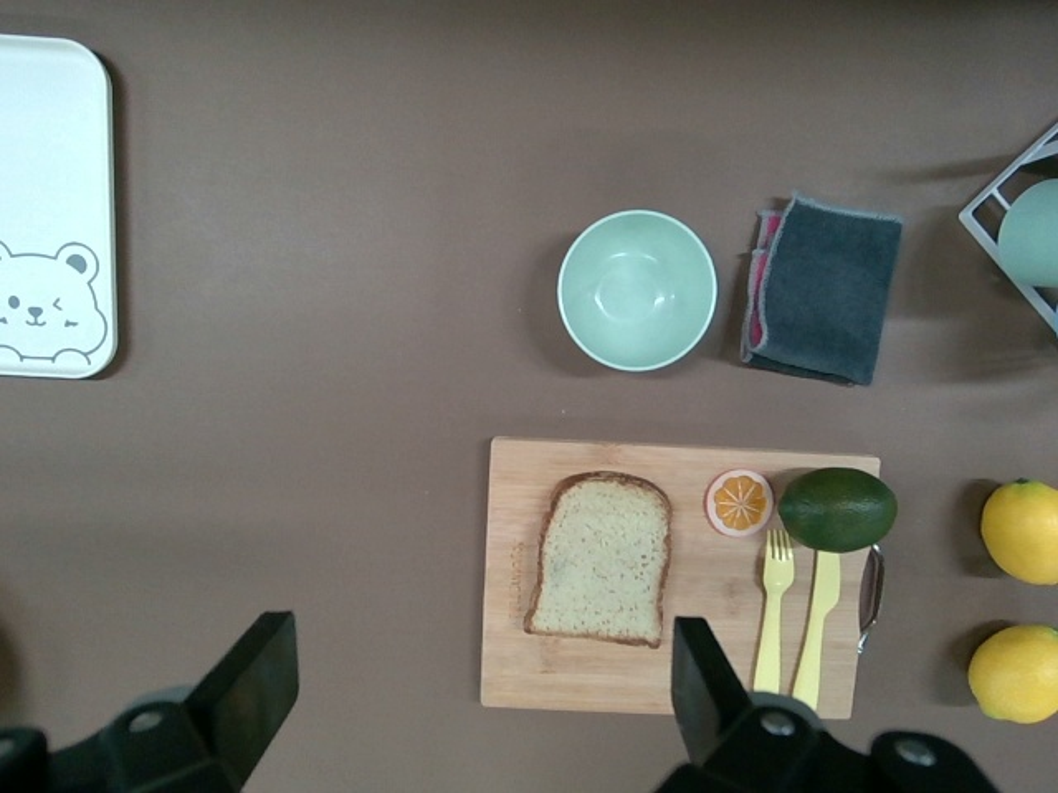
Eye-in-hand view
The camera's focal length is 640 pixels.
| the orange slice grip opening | 57mm |
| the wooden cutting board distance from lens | 555mm |
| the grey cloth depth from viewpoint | 514mm |
